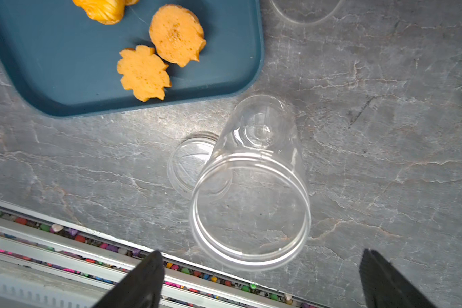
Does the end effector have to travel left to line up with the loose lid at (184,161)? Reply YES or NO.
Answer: YES
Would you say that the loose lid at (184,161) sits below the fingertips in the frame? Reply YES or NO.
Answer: NO
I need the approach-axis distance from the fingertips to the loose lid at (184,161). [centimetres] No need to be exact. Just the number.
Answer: 14
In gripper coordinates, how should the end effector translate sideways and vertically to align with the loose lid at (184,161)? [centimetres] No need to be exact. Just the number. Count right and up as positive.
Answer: -8, -4
